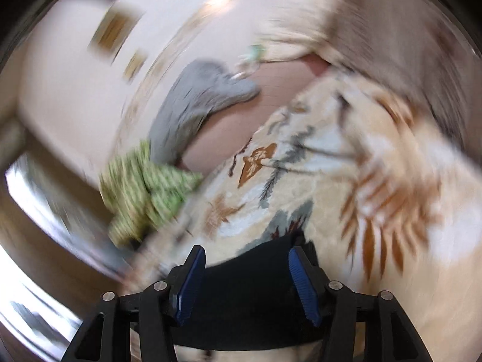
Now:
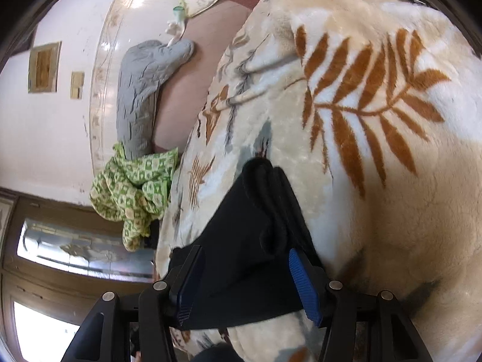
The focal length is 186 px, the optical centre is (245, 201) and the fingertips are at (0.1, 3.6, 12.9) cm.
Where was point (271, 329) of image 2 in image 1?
[266, 358]
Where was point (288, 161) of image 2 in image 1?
[320, 239]
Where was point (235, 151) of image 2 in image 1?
[270, 210]
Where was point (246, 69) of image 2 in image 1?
[302, 142]
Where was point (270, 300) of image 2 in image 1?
[276, 334]
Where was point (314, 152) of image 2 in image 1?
[343, 241]
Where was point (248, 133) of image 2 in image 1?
[289, 201]
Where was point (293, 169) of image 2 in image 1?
[322, 246]
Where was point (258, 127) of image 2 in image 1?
[300, 200]
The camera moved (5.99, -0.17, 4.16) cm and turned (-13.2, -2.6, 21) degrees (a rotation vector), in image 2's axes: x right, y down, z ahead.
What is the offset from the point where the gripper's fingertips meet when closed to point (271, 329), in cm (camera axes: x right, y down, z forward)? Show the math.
Match in image 1: (266, 358)
Lens distortion: too large to triangulate
Estimated depth ≈ 13.7 cm
Right of the camera ≈ 2.3 cm
Down from the camera ≈ 11.5 cm
Offset = (right, down, depth) - fingertips = (2.3, 11.5, 13.7) - (0.1, 3.6, 12.9) = (2.2, 7.9, 0.8) cm
If I closed now, would that point be between the fingertips? no
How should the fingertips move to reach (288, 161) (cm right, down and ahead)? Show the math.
Match in image 1: (320, 239)
Lens distortion: too large to triangulate
Estimated depth ≈ 15.3 cm
Right of the camera ≈ 3.7 cm
Down from the camera ≈ -3.4 cm
Offset = (right, down, depth) - fingertips = (3.7, -3.4, 15.3) - (0.1, 3.6, 12.9) = (3.6, -7.0, 2.4) cm
If I closed now, would that point be between the fingertips? no
